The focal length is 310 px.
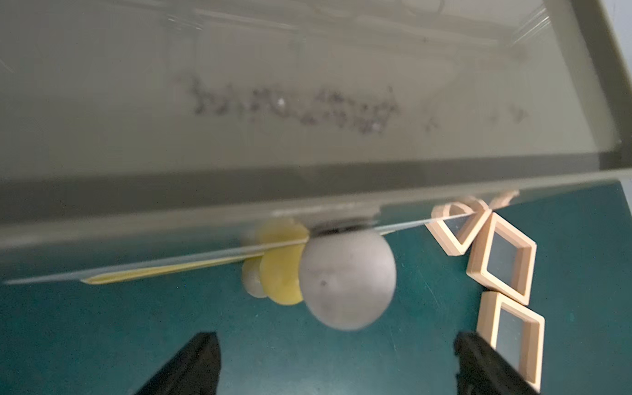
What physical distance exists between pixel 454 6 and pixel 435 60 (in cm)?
2.2

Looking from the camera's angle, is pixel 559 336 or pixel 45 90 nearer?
pixel 45 90

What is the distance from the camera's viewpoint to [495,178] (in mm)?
70

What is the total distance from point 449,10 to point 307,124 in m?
0.058

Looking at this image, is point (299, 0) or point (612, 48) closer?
point (299, 0)

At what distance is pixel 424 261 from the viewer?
0.298m

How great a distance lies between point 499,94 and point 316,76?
0.054 m

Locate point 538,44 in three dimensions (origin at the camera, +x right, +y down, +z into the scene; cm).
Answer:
(7.1, -4.6, 9.1)

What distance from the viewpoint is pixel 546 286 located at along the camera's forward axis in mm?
344

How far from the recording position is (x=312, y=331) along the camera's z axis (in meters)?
0.253

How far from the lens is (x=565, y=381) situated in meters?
0.327

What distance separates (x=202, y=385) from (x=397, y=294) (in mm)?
224

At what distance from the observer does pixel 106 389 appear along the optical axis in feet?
0.682

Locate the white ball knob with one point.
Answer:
(347, 281)

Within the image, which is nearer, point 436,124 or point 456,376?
point 436,124

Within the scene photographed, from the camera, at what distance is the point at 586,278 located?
37.1 cm

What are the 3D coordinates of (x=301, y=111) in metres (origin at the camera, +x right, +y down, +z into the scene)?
(-0.003, -0.016, 0.060)

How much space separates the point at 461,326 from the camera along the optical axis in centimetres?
29.8
